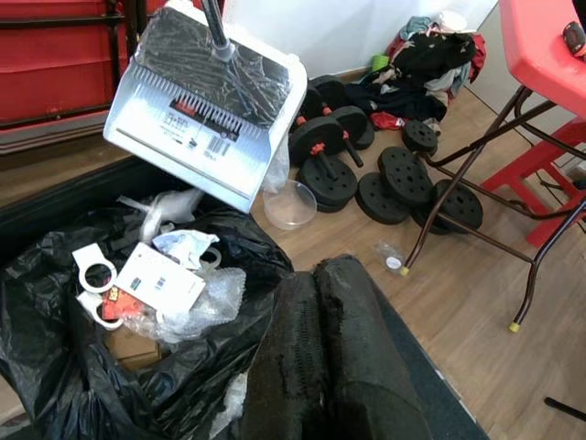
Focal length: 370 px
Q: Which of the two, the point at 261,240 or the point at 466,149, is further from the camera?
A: I'd go with the point at 466,149.
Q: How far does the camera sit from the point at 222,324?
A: About 28.2 inches from the camera.
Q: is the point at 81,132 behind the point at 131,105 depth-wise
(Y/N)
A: Y.
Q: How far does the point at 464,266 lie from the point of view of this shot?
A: Looks like 51.9 inches.
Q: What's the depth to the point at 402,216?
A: Maybe 50.9 inches.
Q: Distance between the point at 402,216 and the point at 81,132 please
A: Close to 39.1 inches.
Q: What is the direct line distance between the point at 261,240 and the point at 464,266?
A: Roughly 33.7 inches.
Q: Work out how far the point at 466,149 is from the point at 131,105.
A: They're about 38.7 inches apart.
